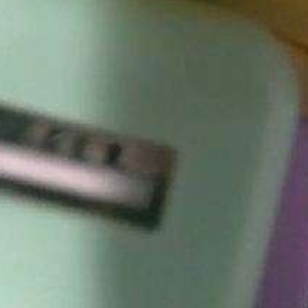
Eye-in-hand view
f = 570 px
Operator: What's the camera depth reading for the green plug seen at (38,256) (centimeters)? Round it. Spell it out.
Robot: three centimetres
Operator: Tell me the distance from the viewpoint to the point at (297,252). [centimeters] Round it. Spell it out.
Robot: eight centimetres
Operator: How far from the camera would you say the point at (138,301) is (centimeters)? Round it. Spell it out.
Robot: three centimetres
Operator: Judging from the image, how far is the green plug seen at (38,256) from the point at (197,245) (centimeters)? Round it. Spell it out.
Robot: one centimetre
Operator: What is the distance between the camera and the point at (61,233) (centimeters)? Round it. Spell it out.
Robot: three centimetres
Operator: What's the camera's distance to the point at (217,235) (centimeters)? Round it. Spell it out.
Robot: three centimetres
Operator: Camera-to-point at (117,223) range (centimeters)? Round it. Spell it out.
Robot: three centimetres
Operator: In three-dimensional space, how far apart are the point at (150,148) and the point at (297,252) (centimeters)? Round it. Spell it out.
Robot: five centimetres
